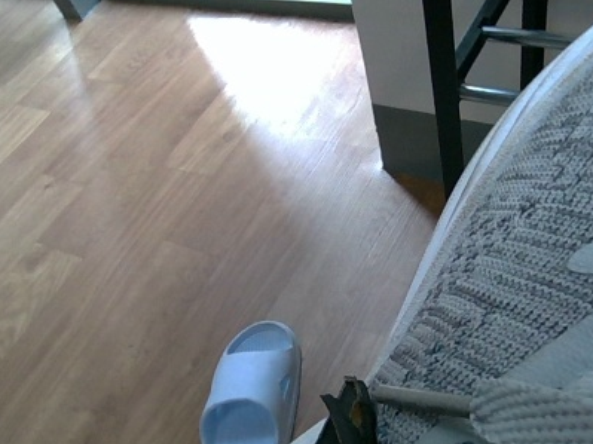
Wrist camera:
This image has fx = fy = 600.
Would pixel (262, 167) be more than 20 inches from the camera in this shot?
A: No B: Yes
B
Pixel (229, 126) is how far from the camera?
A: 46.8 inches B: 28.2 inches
A
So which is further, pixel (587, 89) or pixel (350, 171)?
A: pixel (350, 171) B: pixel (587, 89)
A
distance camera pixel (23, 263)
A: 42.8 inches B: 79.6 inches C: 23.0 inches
A
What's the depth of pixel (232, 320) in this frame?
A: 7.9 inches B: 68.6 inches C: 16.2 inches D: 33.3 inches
D
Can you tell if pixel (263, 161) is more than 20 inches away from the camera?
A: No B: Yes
B
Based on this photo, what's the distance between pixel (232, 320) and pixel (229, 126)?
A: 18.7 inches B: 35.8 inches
A
